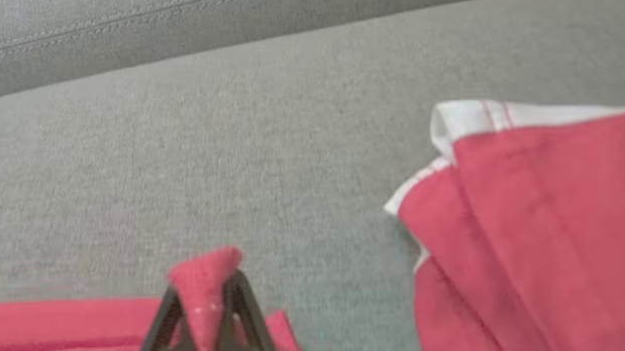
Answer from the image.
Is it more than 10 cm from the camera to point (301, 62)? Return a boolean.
True

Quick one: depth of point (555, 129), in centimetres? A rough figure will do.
~15 cm

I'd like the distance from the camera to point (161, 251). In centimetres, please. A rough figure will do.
~17 cm

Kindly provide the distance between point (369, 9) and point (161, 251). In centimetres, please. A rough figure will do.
~28 cm

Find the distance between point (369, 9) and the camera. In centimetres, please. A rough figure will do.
~39 cm

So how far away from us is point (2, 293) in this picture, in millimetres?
~155 mm

